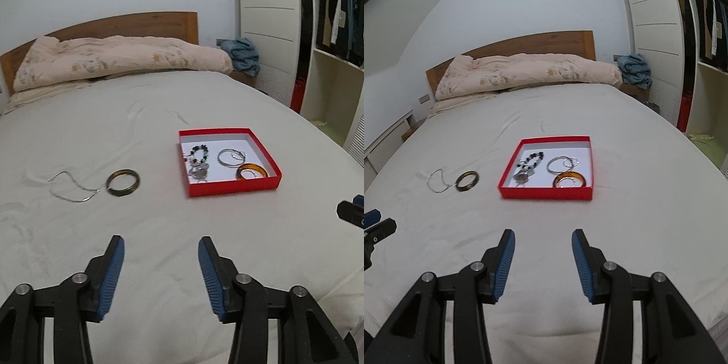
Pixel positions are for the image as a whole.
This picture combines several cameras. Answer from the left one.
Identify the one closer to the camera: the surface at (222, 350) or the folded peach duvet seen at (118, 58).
The surface at (222, 350).

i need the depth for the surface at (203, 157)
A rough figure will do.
46 centimeters.

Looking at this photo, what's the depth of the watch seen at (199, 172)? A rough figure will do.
42 centimeters.

